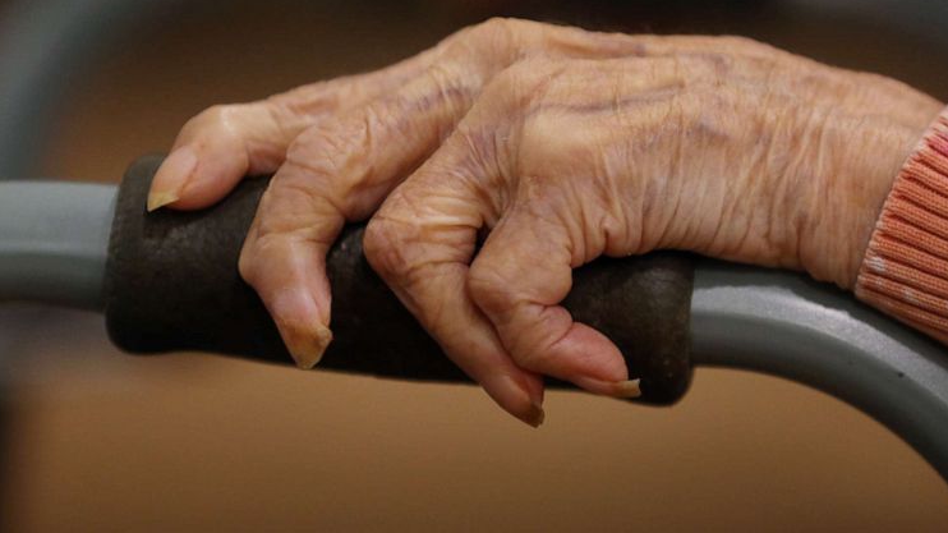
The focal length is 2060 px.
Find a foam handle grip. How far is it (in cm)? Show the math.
Pixel: (366, 315)
Edge pixels: (105, 274), (688, 335)
Apparent span = sqrt((688 - 105)^2 + (335 - 274)^2) = 586 px
Real span: about 12.0 cm
Distance = focal length * real span / apparent span = 2060 * 12.0 / 586 = 42.2 cm
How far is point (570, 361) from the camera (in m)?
0.406
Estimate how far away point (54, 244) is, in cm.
43.0
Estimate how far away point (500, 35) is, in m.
0.456
